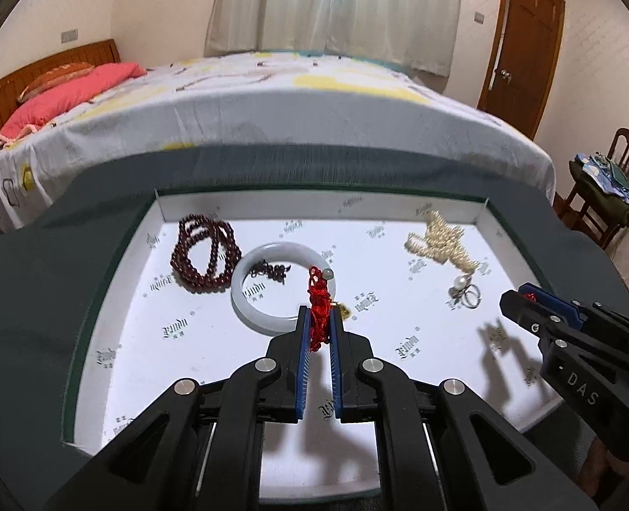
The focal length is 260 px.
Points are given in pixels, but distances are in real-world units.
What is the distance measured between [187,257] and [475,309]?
0.222 meters

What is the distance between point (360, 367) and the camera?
0.077 m

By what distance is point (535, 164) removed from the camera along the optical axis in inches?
16.08

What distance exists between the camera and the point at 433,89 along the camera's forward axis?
1496mm

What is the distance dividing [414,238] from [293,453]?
19.0cm

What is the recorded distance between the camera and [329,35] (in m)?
1.219

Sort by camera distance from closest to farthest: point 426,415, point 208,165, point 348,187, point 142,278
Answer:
point 426,415 → point 142,278 → point 348,187 → point 208,165

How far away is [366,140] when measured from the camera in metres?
0.395

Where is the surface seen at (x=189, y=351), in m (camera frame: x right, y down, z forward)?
(-0.076, 0.059, 0.138)

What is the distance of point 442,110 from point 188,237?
44.3 centimetres

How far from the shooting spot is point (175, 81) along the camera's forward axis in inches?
21.90

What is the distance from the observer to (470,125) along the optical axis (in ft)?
1.234

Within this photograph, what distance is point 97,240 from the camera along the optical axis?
0.196 meters

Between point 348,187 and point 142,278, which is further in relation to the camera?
point 348,187

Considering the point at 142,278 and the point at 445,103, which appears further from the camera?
the point at 445,103

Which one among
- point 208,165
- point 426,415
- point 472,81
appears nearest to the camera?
point 426,415

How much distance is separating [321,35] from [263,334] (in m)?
1.770

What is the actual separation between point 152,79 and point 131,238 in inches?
38.80

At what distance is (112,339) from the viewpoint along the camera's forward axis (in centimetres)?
12.6

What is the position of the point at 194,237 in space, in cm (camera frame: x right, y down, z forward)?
(-9.8, -1.4, 19.7)

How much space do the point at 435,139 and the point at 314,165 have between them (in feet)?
0.784

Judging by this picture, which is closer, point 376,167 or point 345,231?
point 345,231

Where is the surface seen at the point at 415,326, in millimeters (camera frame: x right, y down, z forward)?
(68, 48, 163)
